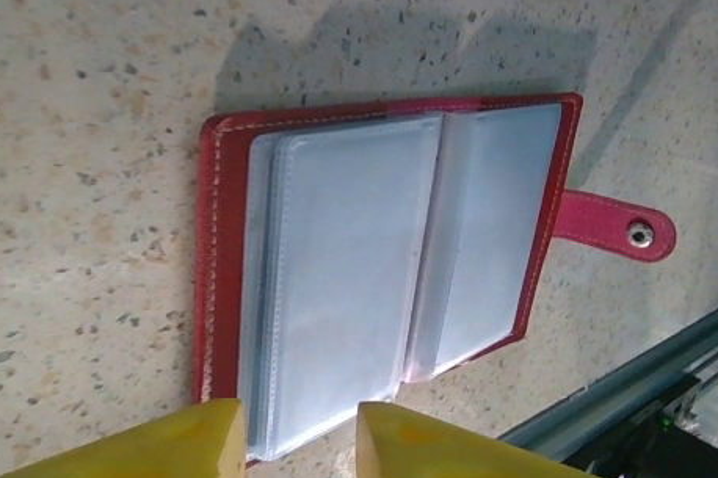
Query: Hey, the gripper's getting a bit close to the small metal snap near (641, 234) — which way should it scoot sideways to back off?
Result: left
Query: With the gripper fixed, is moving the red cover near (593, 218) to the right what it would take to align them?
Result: Nope
